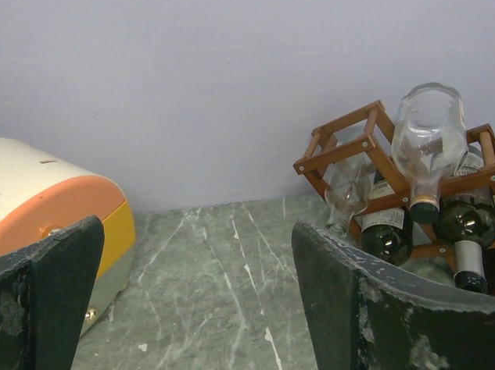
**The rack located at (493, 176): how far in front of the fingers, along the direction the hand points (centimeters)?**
about 19.2 cm

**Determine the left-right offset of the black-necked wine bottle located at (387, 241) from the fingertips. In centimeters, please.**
26.6 cm to the right

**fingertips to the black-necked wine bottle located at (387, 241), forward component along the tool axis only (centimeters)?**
about 17.0 cm

